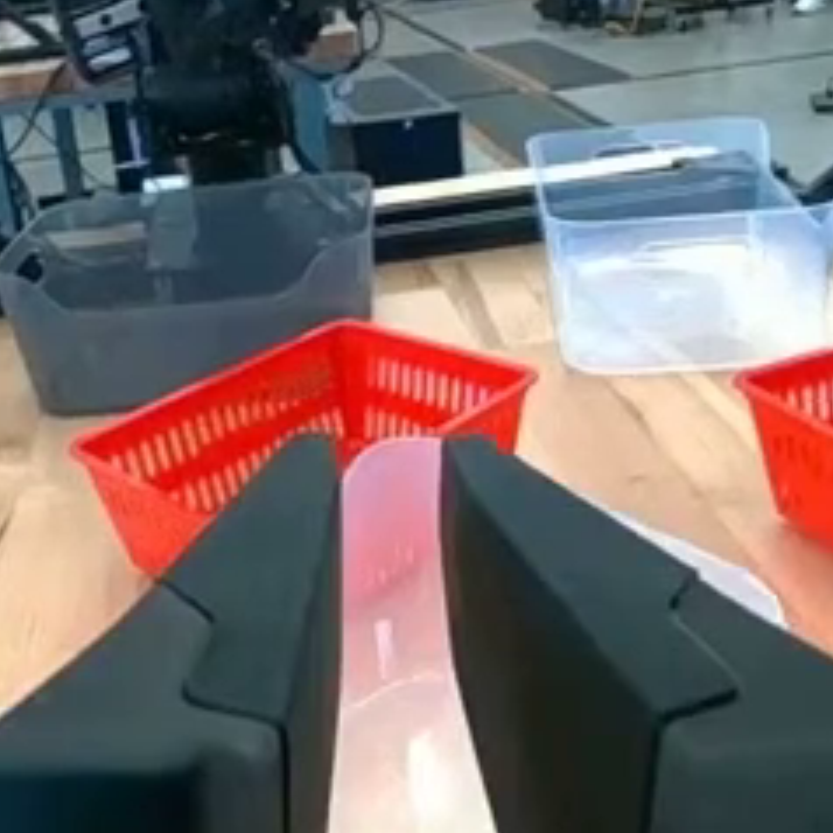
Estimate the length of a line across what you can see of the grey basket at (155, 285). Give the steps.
Real size: about 18.5 cm
Edges: (9, 315), (370, 275)
Size in pixels = sqrt((370 - 9)^2 + (315 - 275)^2) = 363 px
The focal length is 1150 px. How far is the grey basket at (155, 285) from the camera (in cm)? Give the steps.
Distance = focal length * real size / size in pixels = 1150 * 18.5 / 363 = 58.6 cm
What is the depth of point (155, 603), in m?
0.074
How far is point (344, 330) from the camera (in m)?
0.510
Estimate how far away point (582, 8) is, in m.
5.139
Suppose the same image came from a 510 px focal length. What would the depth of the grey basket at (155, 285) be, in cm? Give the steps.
Distance = focal length * real size / size in pixels = 510 * 18.5 / 363 = 26.0 cm
